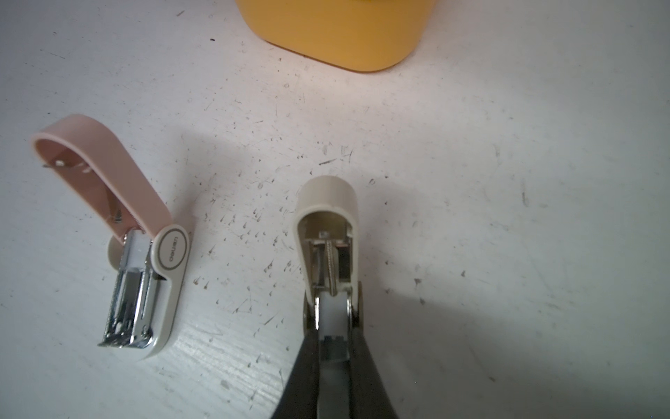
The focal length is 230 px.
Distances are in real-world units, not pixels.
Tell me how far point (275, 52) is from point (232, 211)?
12.3cm

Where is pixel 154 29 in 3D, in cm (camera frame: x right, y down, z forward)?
(-15.2, -14.0, 19.8)

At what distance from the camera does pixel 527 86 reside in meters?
0.163

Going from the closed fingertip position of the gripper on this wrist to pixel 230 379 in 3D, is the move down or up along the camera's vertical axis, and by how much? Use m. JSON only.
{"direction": "down", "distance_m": 0.033}

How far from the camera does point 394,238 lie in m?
0.137

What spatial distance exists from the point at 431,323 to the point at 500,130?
4.84 inches

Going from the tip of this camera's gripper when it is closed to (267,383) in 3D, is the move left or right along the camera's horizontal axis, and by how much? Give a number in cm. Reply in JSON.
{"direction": "left", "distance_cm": 3.3}

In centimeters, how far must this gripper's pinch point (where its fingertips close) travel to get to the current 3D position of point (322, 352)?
1.9

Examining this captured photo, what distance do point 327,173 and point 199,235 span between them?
87 millimetres

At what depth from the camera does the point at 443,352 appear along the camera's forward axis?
4.70 inches

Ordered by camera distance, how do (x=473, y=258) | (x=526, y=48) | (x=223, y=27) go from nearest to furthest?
(x=473, y=258) < (x=526, y=48) < (x=223, y=27)

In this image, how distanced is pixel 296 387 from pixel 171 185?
0.145 meters

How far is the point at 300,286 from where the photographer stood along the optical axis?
132 mm

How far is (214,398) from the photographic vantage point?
0.391ft

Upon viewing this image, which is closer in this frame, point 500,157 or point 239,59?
point 500,157

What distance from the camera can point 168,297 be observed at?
12.9 centimetres

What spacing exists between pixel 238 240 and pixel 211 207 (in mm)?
28

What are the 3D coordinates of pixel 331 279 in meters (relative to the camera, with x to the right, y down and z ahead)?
(-0.001, 0.030, 0.101)

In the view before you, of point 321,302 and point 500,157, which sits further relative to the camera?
point 500,157

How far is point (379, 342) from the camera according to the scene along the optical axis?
122 millimetres

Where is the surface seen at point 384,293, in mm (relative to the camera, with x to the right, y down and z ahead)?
(27, 45, 129)

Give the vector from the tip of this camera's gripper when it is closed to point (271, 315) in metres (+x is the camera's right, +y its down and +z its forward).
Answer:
(-0.033, 0.006, 0.034)

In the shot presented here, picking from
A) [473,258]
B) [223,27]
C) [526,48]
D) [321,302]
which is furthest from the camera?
[223,27]

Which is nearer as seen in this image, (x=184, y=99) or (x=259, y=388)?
(x=259, y=388)

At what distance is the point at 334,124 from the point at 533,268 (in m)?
0.141

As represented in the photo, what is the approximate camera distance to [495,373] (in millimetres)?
116

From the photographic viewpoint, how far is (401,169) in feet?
0.491
